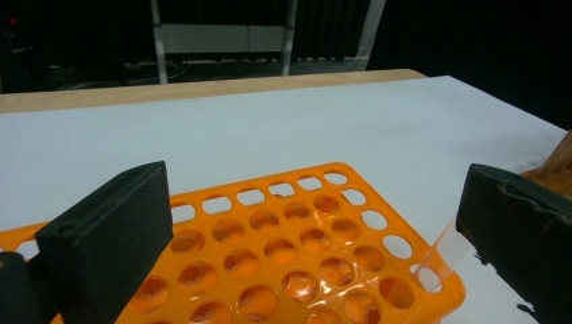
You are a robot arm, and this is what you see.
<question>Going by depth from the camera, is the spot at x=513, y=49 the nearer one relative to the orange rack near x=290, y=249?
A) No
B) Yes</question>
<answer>A)</answer>
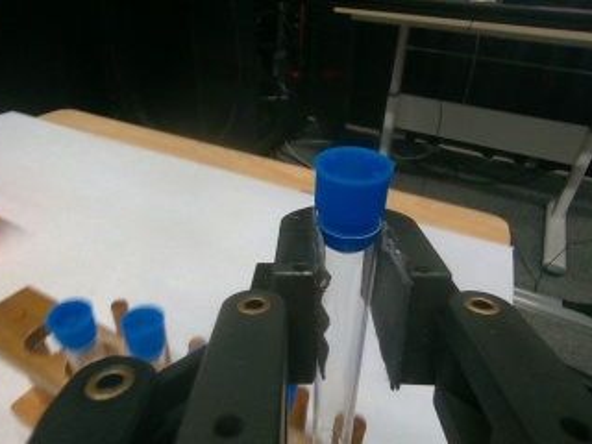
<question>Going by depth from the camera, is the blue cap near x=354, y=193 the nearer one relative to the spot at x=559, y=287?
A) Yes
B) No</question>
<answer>A)</answer>
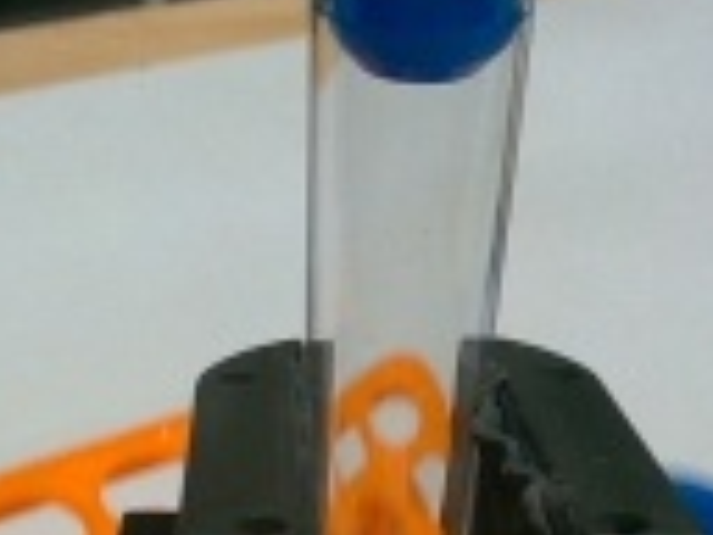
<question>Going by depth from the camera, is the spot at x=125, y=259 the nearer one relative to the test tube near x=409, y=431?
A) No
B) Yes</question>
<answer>A)</answer>
